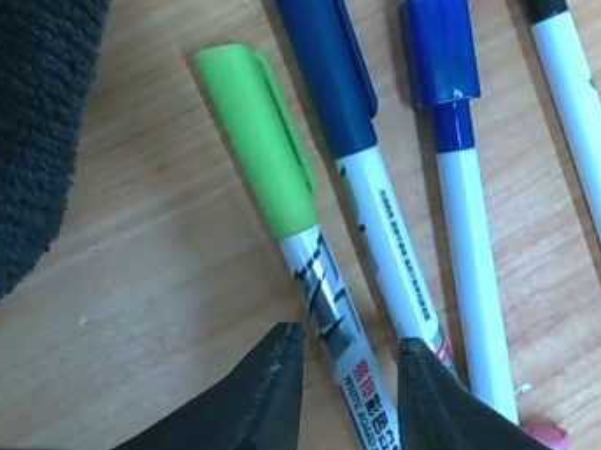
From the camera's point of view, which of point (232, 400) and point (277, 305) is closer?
point (232, 400)

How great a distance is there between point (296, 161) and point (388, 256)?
0.094 feet

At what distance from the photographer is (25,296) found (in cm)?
15.6

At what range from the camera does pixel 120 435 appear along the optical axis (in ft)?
0.52

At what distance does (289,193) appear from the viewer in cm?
14.7

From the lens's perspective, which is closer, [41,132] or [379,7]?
[41,132]

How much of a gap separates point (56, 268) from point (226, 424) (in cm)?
8.1

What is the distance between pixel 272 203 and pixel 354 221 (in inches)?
0.82

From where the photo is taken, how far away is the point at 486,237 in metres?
0.15

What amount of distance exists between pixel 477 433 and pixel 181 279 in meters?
0.09

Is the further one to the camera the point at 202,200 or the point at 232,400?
the point at 202,200

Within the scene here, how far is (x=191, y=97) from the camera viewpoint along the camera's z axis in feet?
0.50

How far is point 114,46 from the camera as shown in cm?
15.2

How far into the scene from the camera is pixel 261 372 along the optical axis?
0.11 metres

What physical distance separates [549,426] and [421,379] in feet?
0.24

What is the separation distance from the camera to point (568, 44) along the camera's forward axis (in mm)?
147

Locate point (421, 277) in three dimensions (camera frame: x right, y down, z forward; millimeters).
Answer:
(27, 12, 153)

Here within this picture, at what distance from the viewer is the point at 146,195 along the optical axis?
155 mm

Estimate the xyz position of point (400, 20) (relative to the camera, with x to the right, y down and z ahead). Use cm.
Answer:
(2.2, -4.5, 15.1)

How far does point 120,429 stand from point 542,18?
0.436 ft

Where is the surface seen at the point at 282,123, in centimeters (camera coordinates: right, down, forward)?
(-0.4, -2.2, 15.1)
